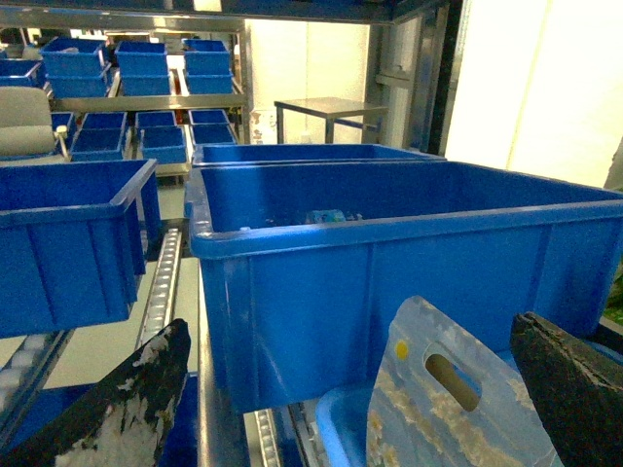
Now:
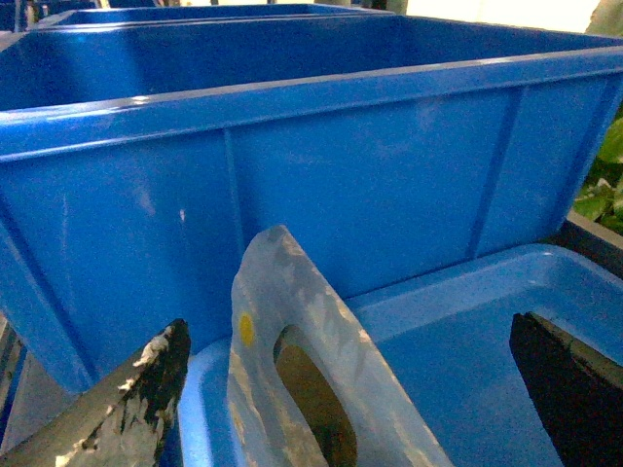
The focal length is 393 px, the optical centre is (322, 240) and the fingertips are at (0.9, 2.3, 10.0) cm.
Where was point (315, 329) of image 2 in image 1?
[450, 342]
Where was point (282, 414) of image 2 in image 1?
[430, 390]
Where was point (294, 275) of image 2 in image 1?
[434, 318]
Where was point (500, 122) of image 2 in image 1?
[537, 246]
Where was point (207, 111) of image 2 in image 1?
[366, 233]
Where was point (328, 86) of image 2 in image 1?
[435, 221]
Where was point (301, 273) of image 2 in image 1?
[438, 317]
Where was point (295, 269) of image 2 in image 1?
[434, 316]
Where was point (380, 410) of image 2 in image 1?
[491, 369]
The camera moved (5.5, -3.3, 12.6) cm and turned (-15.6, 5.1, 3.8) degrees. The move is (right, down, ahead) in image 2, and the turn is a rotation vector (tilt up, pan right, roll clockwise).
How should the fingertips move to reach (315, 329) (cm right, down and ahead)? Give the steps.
Same point in image 1: (450, 342)
Lens distortion: small
Without the rotation = (450, 342) rotated by (15.6, -5.1, -3.8) degrees = (412, 225)
Disparity in y = 225 - 329 = -104 px
Pixels from centre = 225 - 240 = -15 px
Depth = (focal length · move down - pixels from centre · move ahead) / disparity = (393 · (-3.3) - (-15) · 12.6) / (-104) = (-1296.9 - (-189)) / (-104) = -1107.9 / (-104) = 10.7 cm
Right of the camera = (x - centre x) · depth / focal length = (315 - 322) · 10.7 / 393 = -0.2 cm
Down from the camera = (y - centre y) · depth / focal length = (329 - 240) · 10.7 / 393 = 2.4 cm
Offset = (right, down, depth) - fingertips = (-0.2, 2.4, 10.7) - (0.9, 2.3, 10.0) = (-1.1, 0.1, 0.7) cm
Is that point where the fingertips would close? yes
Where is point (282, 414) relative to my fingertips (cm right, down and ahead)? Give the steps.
Same point in image 1: (430, 390)
Lens distortion: small
Without the rotation = (430, 390) rotated by (15.6, -5.1, -3.8) degrees = (393, 269)
Disparity in y = 269 - 414 = -145 px
Pixels from centre = 269 - 240 = 29 px
Depth = (focal length · move down - pixels from centre · move ahead) / disparity = (393 · (-3.3) - 29 · 12.6) / (-145) = (-1296.9 - 365.4) / (-145) = -1662.3 / (-145) = 11.5 cm
Right of the camera = (x - centre x) · depth / focal length = (282 - 322) · 11.5 / 393 = -1.2 cm
Down from the camera = (y - centre y) · depth / focal length = (414 - 240) · 11.5 / 393 = 5.1 cm
Offset = (right, down, depth) - fingertips = (-1.2, 5.1, 11.5) - (0.9, 2.3, 10.0) = (-2.1, 2.8, 1.5) cm
Is that point where the fingertips would close? no
